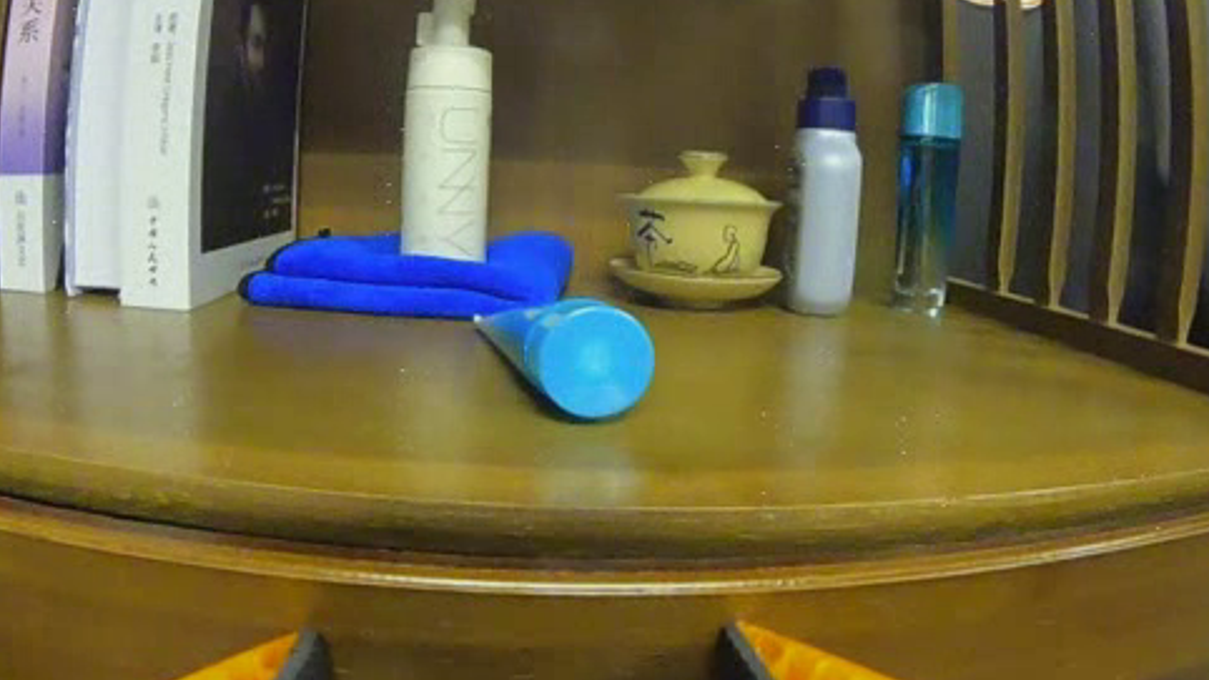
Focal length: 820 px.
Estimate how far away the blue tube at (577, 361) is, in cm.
22.3
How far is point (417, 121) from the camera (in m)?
0.39
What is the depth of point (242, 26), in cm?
35.9
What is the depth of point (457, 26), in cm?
38.8
